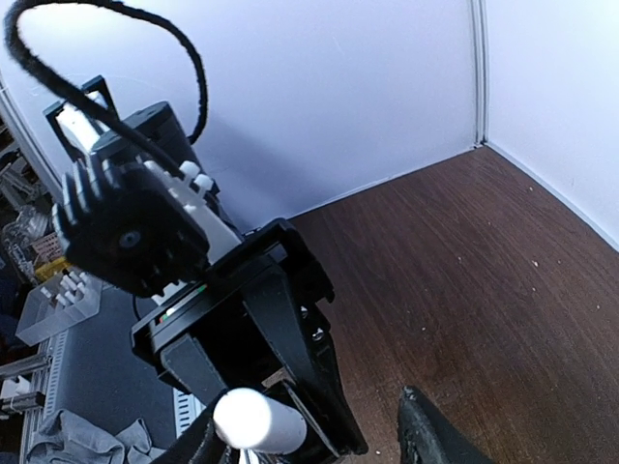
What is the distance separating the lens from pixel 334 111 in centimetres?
66.1

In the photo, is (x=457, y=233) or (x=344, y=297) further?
(x=457, y=233)

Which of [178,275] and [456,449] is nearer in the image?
[456,449]

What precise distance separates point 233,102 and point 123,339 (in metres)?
0.529

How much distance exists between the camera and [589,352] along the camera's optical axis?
34.0 centimetres

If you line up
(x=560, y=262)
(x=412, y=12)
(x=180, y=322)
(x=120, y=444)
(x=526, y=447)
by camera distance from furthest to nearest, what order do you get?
1. (x=412, y=12)
2. (x=560, y=262)
3. (x=120, y=444)
4. (x=526, y=447)
5. (x=180, y=322)

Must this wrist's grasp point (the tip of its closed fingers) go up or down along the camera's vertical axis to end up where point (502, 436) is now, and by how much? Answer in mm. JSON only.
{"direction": "down", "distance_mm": 208}

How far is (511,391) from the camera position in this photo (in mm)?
350

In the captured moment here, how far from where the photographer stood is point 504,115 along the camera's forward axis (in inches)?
26.65

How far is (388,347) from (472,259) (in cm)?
21.8

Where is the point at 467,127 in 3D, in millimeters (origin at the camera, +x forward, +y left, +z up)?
(776, -406, 273)

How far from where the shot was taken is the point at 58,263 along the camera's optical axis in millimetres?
729

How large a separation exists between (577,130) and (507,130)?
0.738 feet

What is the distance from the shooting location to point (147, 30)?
1.493 feet

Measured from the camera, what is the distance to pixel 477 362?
1.304 feet

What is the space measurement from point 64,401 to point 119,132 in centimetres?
71.2

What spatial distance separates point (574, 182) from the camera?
53.3 cm

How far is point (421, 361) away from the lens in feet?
1.394

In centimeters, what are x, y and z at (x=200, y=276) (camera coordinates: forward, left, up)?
(14.4, 5.2, -2.2)

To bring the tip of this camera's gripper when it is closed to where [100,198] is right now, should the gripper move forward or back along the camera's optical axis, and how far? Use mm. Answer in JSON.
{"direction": "back", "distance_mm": 20}

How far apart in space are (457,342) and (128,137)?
47.2cm

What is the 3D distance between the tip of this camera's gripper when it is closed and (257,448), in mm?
33

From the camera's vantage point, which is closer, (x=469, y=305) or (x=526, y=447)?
(x=526, y=447)

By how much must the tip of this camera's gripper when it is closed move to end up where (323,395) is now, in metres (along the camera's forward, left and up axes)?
(0.012, -0.002, -0.003)

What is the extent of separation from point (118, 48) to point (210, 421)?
0.627m

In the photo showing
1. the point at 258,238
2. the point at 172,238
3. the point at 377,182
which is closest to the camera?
the point at 172,238

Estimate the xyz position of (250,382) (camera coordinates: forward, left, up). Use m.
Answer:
(0.144, 0.031, -0.073)
